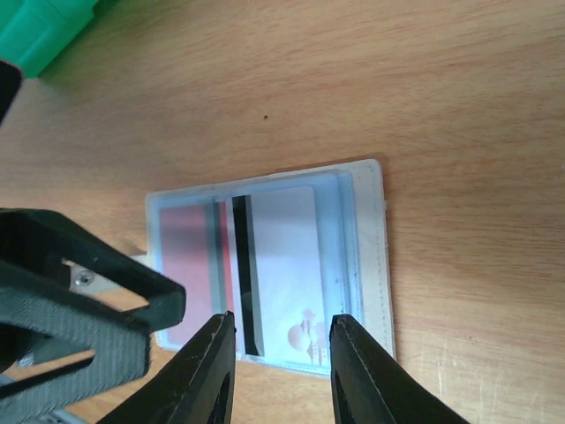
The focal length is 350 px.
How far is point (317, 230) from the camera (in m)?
0.168
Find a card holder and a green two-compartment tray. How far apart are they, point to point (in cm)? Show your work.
Card holder: at (283, 251), depth ≈ 17.7 cm
Green two-compartment tray: at (38, 28), depth ≈ 23.9 cm
Gap in the image plane ≈ 22.5 cm
Depth gap = 23.9 − 17.7 = 6.2 cm
Total distance = √(gap in the image plane² + depth gap²) = √(22.5² + 6.2²) = 23.3 cm
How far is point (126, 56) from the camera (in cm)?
25.0
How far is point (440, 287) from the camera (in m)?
0.148
